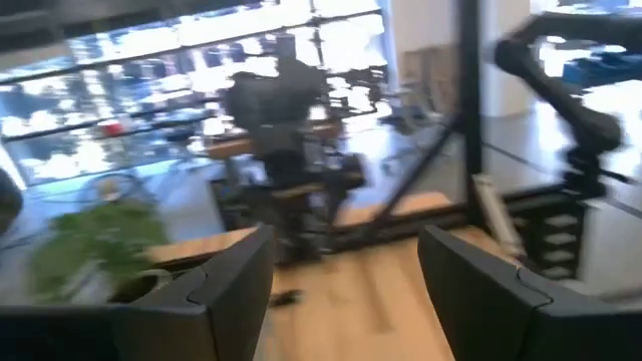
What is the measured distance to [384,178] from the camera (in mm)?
2864

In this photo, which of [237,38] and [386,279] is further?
[237,38]

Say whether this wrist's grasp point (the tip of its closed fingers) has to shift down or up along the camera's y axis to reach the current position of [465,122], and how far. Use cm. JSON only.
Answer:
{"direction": "up", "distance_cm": 12.7}

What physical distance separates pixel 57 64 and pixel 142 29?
1111mm

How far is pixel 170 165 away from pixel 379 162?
2.543 metres

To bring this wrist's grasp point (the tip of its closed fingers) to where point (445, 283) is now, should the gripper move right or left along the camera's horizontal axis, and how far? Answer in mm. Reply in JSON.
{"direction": "right", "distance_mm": 23}

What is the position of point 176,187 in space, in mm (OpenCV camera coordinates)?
(-1711, 40, 3765)

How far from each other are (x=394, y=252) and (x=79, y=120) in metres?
4.647

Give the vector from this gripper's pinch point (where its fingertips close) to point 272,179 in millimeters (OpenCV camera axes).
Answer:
(-74, -23, 297)

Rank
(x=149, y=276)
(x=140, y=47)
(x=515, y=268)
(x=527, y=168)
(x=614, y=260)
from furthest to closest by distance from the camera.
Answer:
(x=140, y=47), (x=527, y=168), (x=614, y=260), (x=149, y=276), (x=515, y=268)

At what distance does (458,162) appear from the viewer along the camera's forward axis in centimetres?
62.4

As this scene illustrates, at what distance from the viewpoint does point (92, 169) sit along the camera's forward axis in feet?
13.322

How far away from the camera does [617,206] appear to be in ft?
6.464

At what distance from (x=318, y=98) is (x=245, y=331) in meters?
0.357

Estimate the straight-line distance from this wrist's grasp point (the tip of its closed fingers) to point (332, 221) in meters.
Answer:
0.294

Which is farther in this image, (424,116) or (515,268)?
(424,116)

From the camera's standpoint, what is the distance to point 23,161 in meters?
3.996

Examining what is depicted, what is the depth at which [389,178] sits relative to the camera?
2841 millimetres

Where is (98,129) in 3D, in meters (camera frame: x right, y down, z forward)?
(-2.742, -0.656, 3.933)

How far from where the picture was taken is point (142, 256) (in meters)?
0.452

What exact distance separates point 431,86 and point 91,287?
3.347 m

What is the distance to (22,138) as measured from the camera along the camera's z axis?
394.6 centimetres

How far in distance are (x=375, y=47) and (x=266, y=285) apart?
386.6cm

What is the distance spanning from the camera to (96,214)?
461mm

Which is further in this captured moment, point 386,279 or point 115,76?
point 115,76

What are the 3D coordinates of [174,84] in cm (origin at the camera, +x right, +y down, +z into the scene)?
(-179.5, -118.9, 388.8)

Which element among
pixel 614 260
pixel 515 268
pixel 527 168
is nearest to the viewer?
pixel 515 268
